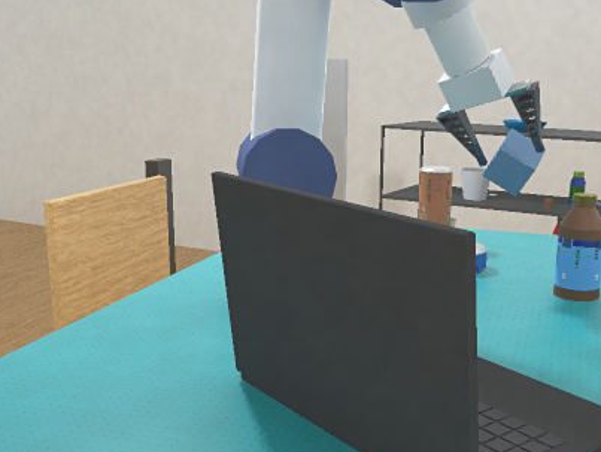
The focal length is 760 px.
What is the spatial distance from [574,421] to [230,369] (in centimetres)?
32.5

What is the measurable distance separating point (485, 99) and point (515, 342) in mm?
307

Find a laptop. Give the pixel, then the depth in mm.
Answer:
[392,346], 501 mm

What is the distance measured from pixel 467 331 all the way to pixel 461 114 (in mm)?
594

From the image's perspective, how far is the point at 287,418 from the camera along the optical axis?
0.628 meters

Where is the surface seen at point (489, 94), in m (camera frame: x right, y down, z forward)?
(0.230, -0.160, 0.917)

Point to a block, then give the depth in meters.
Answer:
(513, 163), 0.956 meters

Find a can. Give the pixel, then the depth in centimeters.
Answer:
(436,194), 120.7 centimeters

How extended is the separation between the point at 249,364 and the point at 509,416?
23.4 cm

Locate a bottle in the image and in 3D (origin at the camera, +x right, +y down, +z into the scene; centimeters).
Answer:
(580, 251), at (35.7, 3.1, 93.9)

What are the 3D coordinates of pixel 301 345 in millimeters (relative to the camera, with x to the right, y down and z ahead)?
(1, 94, 601)

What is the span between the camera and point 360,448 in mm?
564

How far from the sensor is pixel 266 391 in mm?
673

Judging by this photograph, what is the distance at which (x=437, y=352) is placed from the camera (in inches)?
18.22

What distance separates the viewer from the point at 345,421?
57.2cm

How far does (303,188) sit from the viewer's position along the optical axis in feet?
2.942

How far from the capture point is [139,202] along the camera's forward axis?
2.911m

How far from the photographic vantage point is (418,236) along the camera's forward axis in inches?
17.93
